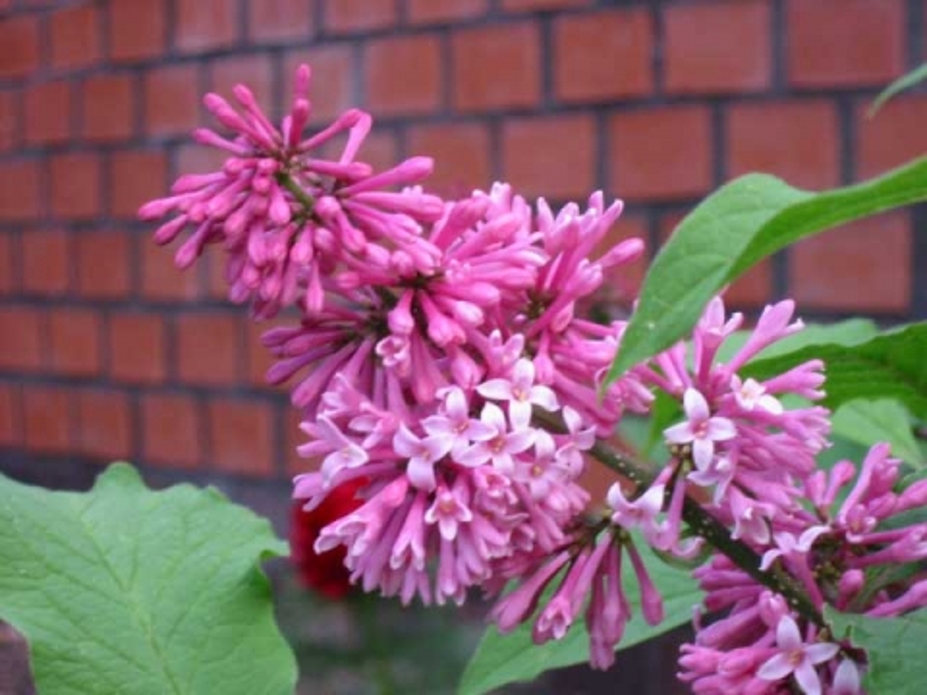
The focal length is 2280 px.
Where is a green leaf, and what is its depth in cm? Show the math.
Location: (804, 338)
Edges: (719, 350), (877, 327)
Span in the image = √((877 − 719)² + (350 − 327)²) = 160 px
Actual span ≈ 3.9 cm
Depth = focal length × actual span / span in the image = 2280 × 3.9 / 160 = 55.6 cm
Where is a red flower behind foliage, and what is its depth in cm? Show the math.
Location: (309, 529)
Edges: (315, 589), (335, 489)
Span in the image = √((335 − 315)² + (589 − 489)²) = 102 px
Actual span ≈ 4.1 cm
Depth = focal length × actual span / span in the image = 2280 × 4.1 / 102 = 91.6 cm
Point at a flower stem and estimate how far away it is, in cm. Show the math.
Location: (717, 535)
Edges: (595, 443), (823, 618)
Span in the image = √((823 − 595)² + (618 − 443)²) = 287 px
Actual span ≈ 5.0 cm
Depth = focal length × actual span / span in the image = 2280 × 5.0 / 287 = 39.7 cm
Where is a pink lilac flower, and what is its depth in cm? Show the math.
Location: (740, 419)
Edges: (711, 302), (767, 535)
Span in the image = √((767 − 711)² + (535 − 302)²) = 240 px
Actual span ≈ 4.2 cm
Depth = focal length × actual span / span in the image = 2280 × 4.2 / 240 = 39.9 cm
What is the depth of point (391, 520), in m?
0.40
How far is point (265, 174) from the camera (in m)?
0.40
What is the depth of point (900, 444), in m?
0.54
